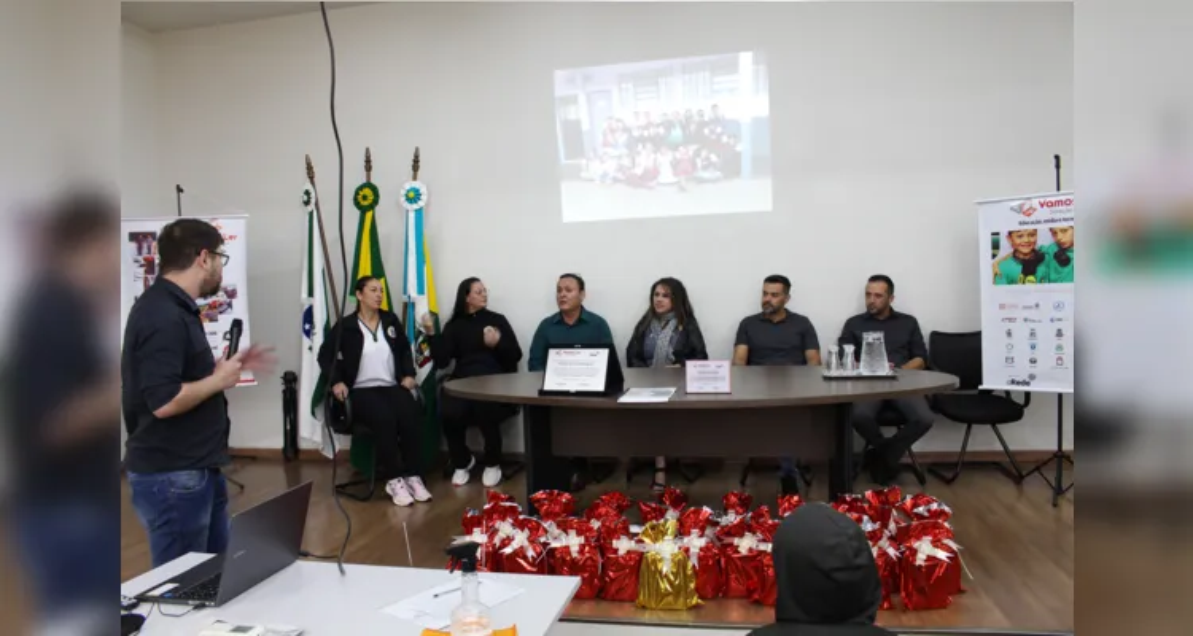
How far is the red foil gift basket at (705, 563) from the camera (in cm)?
253.7
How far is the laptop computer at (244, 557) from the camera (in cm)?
143.2
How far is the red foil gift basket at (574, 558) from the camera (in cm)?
257.4
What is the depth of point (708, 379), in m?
2.672
